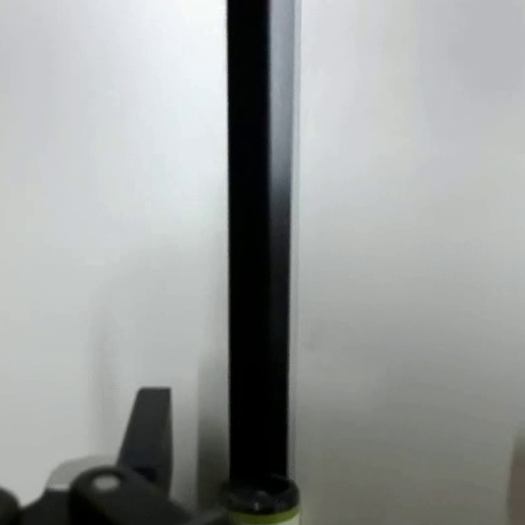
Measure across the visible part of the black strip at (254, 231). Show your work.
Physical span ≈ 1.8 cm
Edges: (228, 231), (290, 231)
Span in pixels = 290 - 228 = 62 px
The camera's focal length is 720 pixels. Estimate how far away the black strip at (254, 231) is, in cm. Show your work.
Depth = focal length * physical span / span in pixels = 720 * 1.8 / 62 = 20.9 cm
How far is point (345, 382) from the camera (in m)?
0.213
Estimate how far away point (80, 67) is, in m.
0.208
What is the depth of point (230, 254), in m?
0.211
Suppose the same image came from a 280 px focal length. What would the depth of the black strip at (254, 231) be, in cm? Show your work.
Depth = focal length * physical span / span in pixels = 280 * 1.8 / 62 = 8.1 cm
